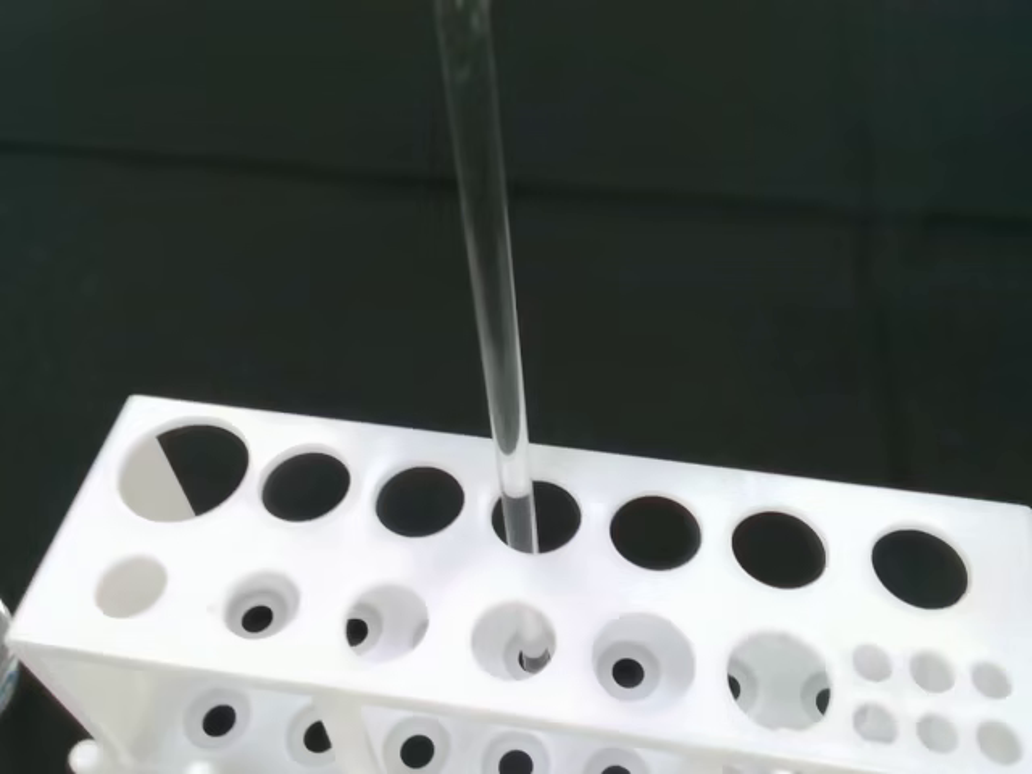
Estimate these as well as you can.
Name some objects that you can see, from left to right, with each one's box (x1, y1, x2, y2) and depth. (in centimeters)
white plastic test tube rack: [11, 397, 1032, 774]; 22.3 cm
clear glass rod: [435, 0, 548, 672]; 14.9 cm

